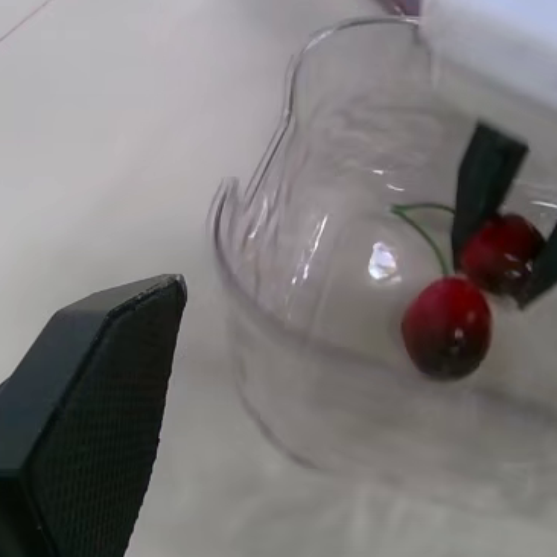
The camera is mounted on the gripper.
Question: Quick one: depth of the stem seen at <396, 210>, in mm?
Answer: 254 millimetres

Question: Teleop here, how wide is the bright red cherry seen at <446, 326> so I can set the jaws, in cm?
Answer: 3.1 centimetres

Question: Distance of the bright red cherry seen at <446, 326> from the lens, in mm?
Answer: 190 millimetres

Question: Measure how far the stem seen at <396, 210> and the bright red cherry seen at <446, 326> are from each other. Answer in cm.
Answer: 7.7 centimetres

